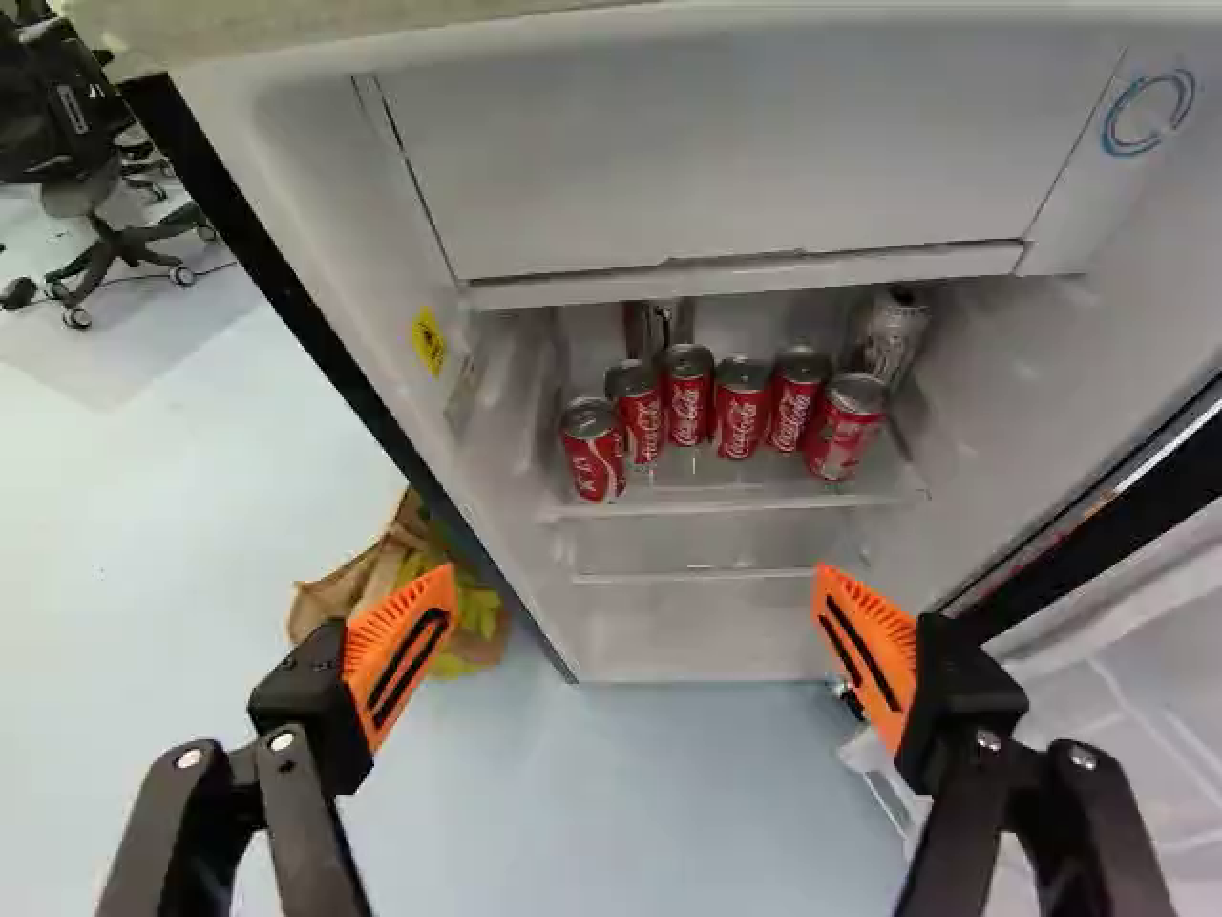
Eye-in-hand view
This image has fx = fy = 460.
Q1. Give your best guess for how wide the small red can at 739,392 is.
Options: 5.2 centimeters | 10.6 centimeters
A1. 5.2 centimeters

Q2. Range to the yellow warning label?
Options: 39.9 centimeters | 26.2 centimeters
A2. 26.2 centimeters

Q3. Compute the real length of the small red can at 739,392.
Options: 32.8 centimeters | 10.7 centimeters | 18.7 centimeters
A3. 10.7 centimeters

Q4. Estimate depth: the small red can at 739,392.
Options: 64.6 centimeters | 42.3 centimeters
A4. 42.3 centimeters

